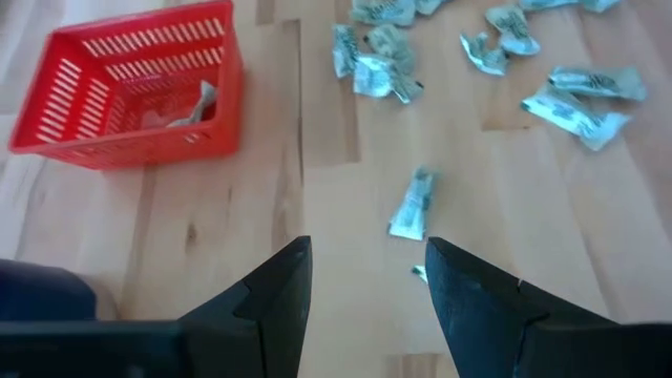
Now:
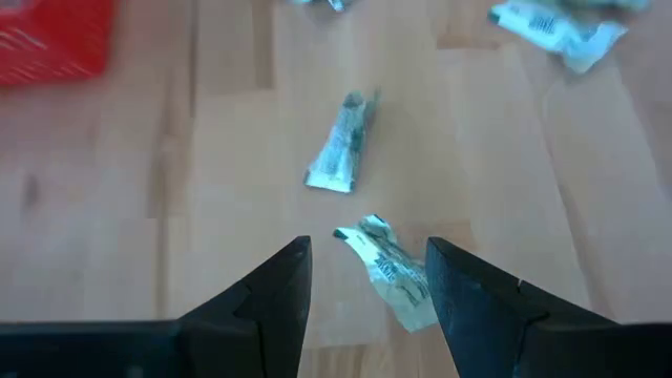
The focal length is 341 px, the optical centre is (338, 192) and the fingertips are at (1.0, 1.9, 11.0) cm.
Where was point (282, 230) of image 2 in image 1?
[370, 267]
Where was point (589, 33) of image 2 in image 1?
[600, 120]
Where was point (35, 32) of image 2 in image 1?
[216, 134]
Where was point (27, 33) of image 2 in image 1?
[209, 134]
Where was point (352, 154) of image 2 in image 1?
[423, 212]
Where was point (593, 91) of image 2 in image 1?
[607, 163]
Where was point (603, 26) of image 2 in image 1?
[610, 116]
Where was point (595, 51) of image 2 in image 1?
[606, 134]
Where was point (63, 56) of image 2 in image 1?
[219, 144]
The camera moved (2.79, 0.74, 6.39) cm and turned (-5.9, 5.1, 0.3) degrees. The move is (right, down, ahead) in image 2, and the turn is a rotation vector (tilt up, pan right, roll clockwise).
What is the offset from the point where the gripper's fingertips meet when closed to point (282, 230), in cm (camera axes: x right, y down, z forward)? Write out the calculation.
Match in image 1: (370, 267)
Lens distortion: small
Corrected for the turn = (370, 267) rotated by (5.9, -5.1, -0.3) degrees = (340, 231)
Disparity in x = 340 - 282 = 58 px
Pixels from centre = 340 - 338 = 2 px
Depth = (focal length * move right - pixels from centre * move ahead) / disparity = (341 * 2.79 - 2 * 6.39) / 58 = (951.39 - 12.78) / 58 = 938.61 / 58 = 16.2 cm
Right of the camera = (x - centre x) * depth / focal length = (282 - 338) * 16.2 / 341 = -2.7 cm
Down from the camera = (y - centre y) * depth / focal length = (230 - 192) * 16.2 / 341 = 1.8 cm
From the fingertips = (right, down, depth) - fingertips = (-2.7, 1.8, 16.2) - (1.0, 1.9, 11.0) = (-3.7, -0.1, 5.2) cm
Would closing now pinch that exact spot? no
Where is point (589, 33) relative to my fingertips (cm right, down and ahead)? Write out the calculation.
Match in image 1: (600, 120)
Lens distortion: small
Corrected for the turn = (600, 120) rotated by (5.9, -5.1, -0.3) degrees = (560, 87)
Disparity in y = 87 - 33 = 54 px
Pixels from centre = 87 - 192 = -105 px
Depth = (focal length * move down - pixels from centre * move ahead) / disparity = (341 * 0.74 - (-105) * 6.39) / 54 = (252.34 - (-670.95)) / 54 = 923.29 / 54 = 17.1 cm
Right of the camera ≈ 12.7 cm
Down from the camera ≈ -8.1 cm
From the fingertips = (right, down, depth) - fingertips = (12.7, -8.1, 17.1) - (1.0, 1.9, 11.0) = (11.7, -10.0, 6.1) cm
Would closing now pinch that exact spot? no
